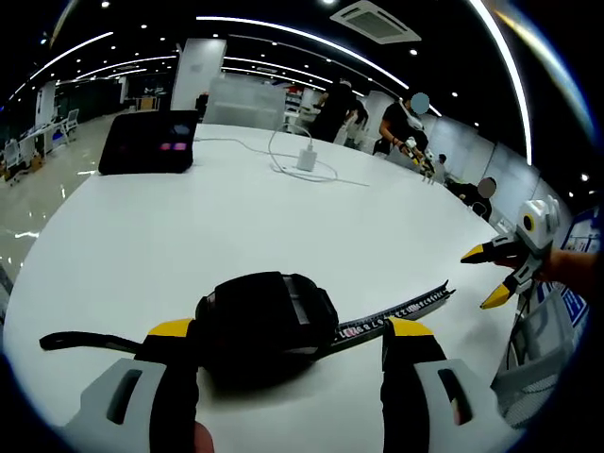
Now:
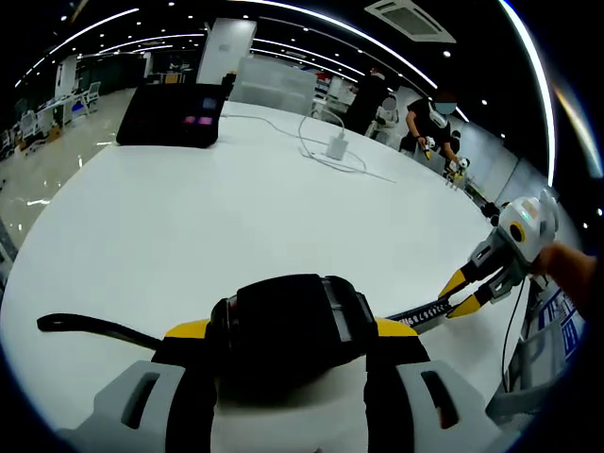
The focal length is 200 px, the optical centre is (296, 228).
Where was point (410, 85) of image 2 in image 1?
[380, 88]
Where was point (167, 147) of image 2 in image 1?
[146, 174]
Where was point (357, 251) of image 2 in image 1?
[330, 254]
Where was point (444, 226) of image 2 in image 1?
[422, 221]
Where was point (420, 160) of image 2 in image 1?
[394, 161]
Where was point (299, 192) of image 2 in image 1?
[272, 205]
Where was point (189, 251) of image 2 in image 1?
[173, 269]
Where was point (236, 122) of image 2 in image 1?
[209, 145]
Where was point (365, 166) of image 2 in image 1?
[337, 174]
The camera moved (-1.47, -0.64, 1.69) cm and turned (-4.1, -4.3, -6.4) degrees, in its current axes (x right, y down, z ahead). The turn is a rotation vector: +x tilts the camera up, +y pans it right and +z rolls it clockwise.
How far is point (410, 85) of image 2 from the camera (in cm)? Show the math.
Same point in image 1: (380, 88)
Lens distortion: too large to triangulate
Depth: about 386.6 cm
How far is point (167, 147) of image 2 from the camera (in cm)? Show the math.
Same point in image 1: (146, 174)
Lens distortion: too large to triangulate
Depth: about 30.8 cm
